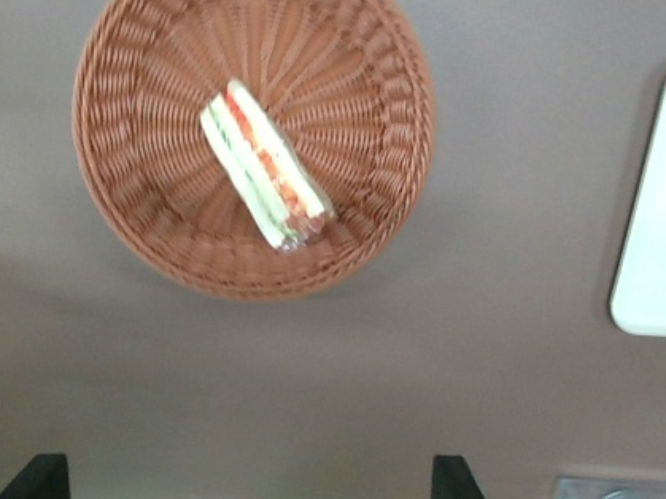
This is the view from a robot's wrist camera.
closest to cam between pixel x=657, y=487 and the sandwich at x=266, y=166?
I'd say the sandwich at x=266, y=166.
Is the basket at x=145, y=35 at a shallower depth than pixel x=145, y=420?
yes
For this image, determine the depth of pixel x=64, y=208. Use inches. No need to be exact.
22 in from the camera.
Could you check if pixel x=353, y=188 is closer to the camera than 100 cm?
yes
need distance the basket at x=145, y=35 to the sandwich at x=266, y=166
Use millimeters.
That's roughly 154 mm.
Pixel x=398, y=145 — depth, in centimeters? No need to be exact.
Looks like 53 cm.
